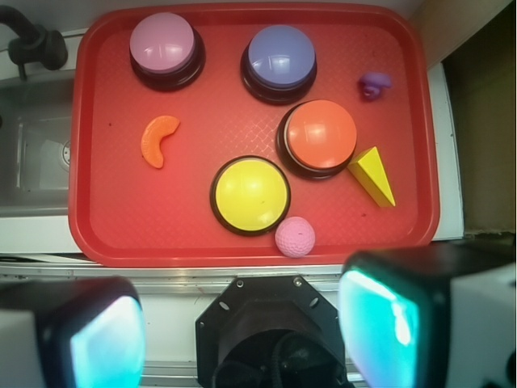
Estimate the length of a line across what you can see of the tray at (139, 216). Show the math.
True span ~ 41.6 cm
Edges: (72, 137), (432, 131)
Span in pixels = sqrt((432 - 72)**2 + (137 - 131)**2) = 360 px
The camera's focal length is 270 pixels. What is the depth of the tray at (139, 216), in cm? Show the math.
Distance = focal length * true span / span in pixels = 270 * 41.6 / 360 = 31.2 cm
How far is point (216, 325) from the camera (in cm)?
26.7
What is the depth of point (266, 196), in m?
0.268
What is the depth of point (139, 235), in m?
0.295
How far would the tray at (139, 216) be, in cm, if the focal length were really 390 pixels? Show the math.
Distance = focal length * true span / span in pixels = 390 * 41.6 / 360 = 45.1 cm
